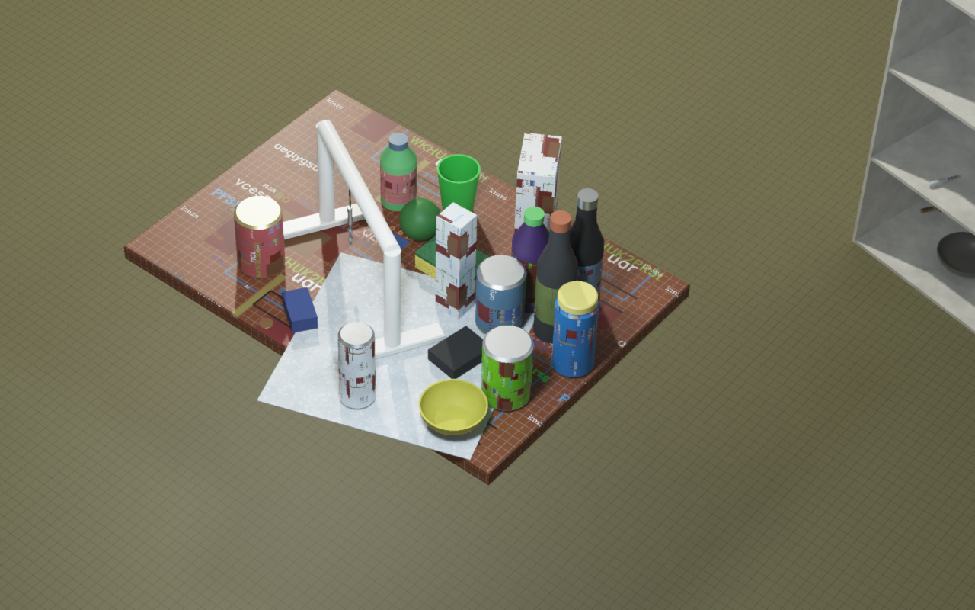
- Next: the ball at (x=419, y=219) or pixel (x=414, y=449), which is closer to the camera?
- The ball at (x=419, y=219).
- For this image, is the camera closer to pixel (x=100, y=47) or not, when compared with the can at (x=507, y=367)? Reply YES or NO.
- NO.
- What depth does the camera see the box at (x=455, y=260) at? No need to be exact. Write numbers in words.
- Three hundred thirty-seven centimetres.
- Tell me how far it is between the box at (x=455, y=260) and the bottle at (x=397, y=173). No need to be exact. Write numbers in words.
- Twenty-six centimetres.
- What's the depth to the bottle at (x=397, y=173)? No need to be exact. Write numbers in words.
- Three hundred fifty-seven centimetres.
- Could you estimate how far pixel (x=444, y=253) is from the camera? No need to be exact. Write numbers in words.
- Three hundred thirty-eight centimetres.
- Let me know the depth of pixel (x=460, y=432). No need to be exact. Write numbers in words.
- Three hundred twenty-six centimetres.
